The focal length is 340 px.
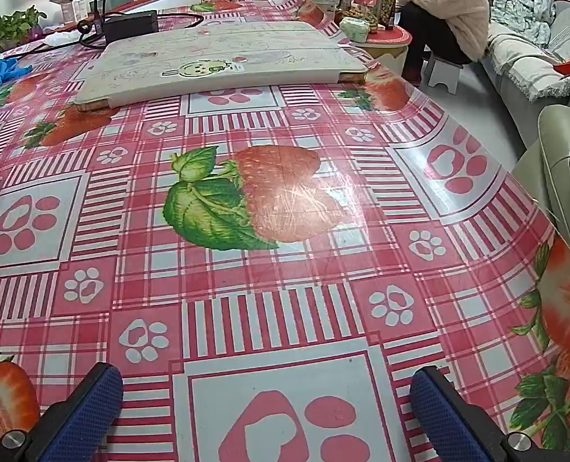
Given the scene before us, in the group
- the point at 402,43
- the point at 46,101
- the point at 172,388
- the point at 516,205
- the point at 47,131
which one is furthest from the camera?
the point at 402,43

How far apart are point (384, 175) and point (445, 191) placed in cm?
3.6

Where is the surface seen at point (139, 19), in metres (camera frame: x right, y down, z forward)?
(-0.173, -0.269, 0.341)

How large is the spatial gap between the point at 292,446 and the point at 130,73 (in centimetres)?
29.5

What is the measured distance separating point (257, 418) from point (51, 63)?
0.48 m

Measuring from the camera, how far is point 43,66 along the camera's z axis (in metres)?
0.34

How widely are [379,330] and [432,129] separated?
0.15 metres

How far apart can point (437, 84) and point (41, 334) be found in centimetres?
213.6

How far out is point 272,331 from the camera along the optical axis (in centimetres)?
12.2

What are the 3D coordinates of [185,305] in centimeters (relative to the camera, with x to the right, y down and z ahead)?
(-3.8, 2.9, 12.7)

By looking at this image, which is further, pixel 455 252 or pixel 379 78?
pixel 379 78

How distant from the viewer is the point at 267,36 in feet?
1.09

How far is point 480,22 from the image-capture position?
1.39 m

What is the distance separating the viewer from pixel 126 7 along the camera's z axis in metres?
1.92

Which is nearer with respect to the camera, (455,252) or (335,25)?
(455,252)

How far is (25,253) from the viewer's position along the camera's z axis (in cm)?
13.7

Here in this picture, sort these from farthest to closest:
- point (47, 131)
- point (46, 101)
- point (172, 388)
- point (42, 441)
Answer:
point (46, 101) → point (47, 131) → point (172, 388) → point (42, 441)

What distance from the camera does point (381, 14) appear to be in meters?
1.18

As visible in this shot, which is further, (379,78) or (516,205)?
(379,78)

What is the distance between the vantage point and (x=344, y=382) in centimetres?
11.0

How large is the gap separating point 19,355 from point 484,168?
0.786 ft

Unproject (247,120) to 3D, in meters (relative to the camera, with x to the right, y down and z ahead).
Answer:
(-0.024, -0.075, 0.222)

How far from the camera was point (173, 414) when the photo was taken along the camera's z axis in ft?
0.32
